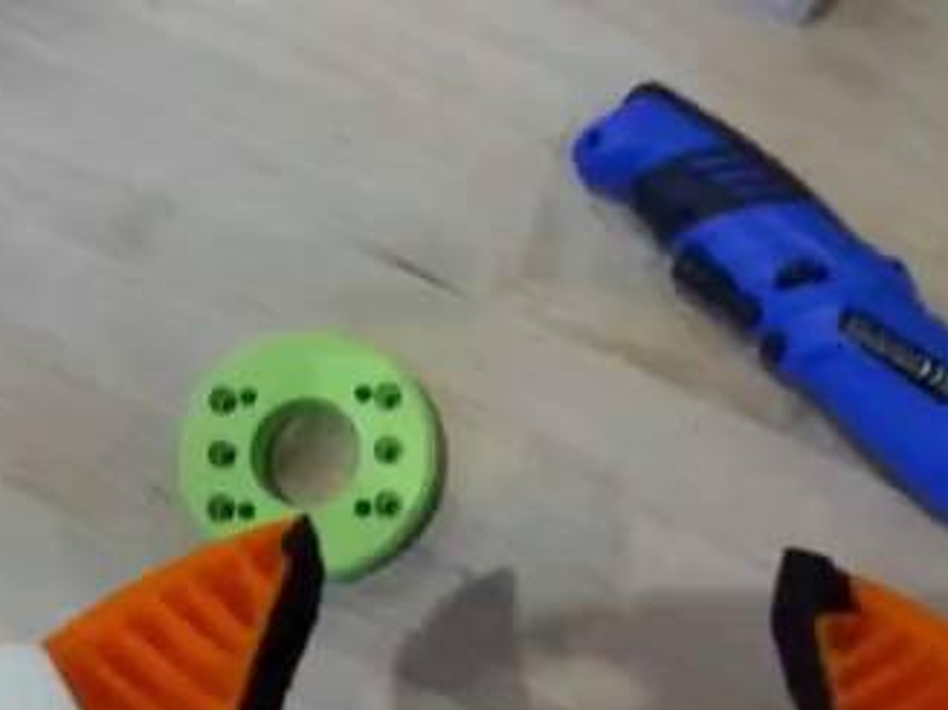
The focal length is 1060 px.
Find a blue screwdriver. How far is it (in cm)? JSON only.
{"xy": [833, 305], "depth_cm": 33.8}
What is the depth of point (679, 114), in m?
0.357
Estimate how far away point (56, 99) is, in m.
0.403
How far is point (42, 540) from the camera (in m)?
0.382
